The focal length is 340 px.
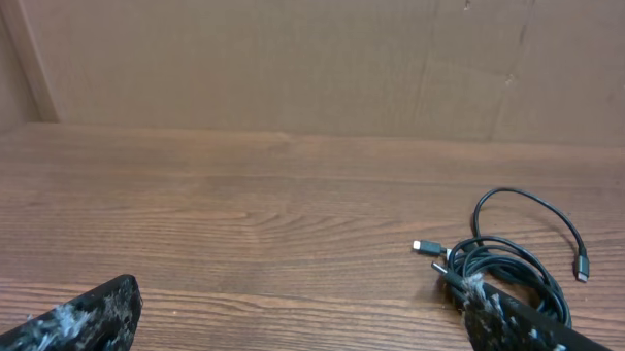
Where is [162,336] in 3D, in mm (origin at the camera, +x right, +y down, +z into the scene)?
(-119, 128, 262)

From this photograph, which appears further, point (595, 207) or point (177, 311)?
point (595, 207)

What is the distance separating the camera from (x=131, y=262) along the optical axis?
329mm

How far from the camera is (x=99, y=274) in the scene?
31.4 cm

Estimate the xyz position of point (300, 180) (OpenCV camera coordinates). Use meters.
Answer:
(-0.017, 0.007, 0.473)

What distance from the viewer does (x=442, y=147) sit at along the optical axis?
0.58m

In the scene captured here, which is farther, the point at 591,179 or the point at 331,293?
the point at 591,179

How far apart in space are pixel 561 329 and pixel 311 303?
0.24m

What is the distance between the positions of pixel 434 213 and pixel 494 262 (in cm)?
10.3

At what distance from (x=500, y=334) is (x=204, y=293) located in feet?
0.89

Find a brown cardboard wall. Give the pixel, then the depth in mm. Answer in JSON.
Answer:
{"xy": [318, 63], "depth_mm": 564}

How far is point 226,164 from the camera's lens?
0.51 meters

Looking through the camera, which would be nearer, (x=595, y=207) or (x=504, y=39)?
(x=595, y=207)

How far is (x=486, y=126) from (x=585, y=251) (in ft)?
1.01

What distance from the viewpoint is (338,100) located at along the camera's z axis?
0.59 m

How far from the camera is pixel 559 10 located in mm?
516

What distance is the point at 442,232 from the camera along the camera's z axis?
382mm

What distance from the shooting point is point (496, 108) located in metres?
0.59
